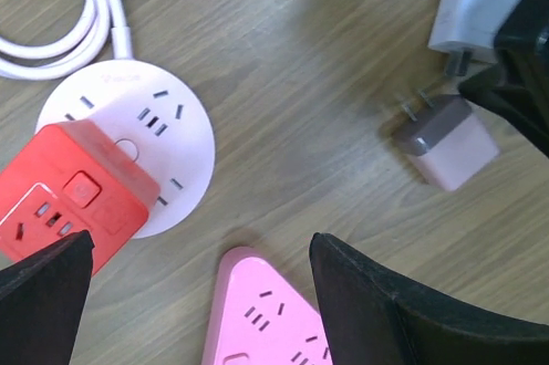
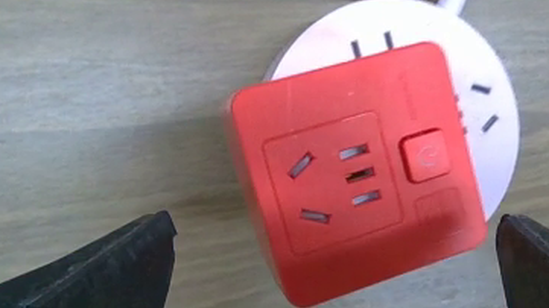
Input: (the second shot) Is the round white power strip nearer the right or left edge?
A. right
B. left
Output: A
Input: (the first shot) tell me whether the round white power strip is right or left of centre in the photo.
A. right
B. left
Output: B
